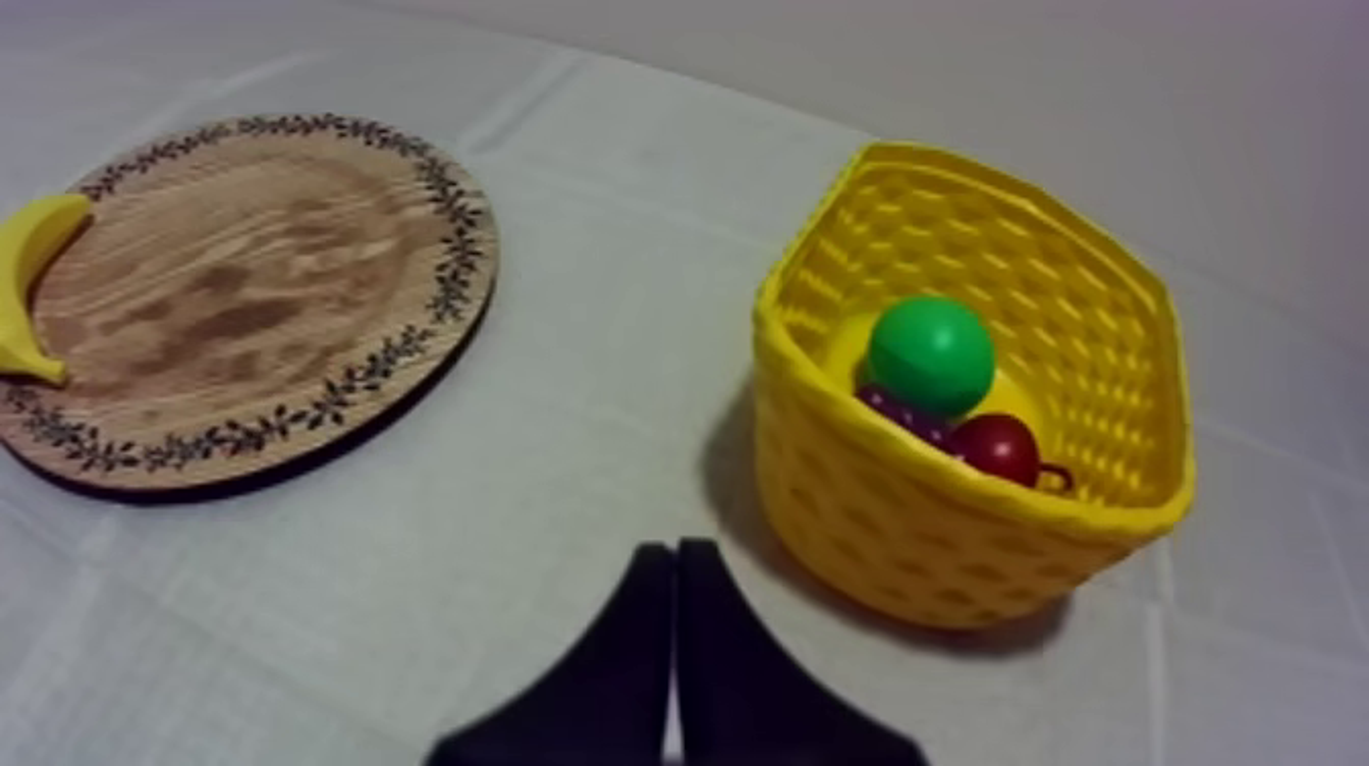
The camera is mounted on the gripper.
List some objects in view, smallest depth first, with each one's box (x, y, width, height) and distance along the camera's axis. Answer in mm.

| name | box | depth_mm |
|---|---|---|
| red toy fruit | [947, 414, 127, 77] | 333 |
| purple toy grapes | [856, 383, 93, 65] | 338 |
| round wooden board | [0, 114, 497, 377] | 350 |
| green ball | [868, 297, 126, 121] | 351 |
| yellow plastic basket | [754, 145, 442, 482] | 388 |

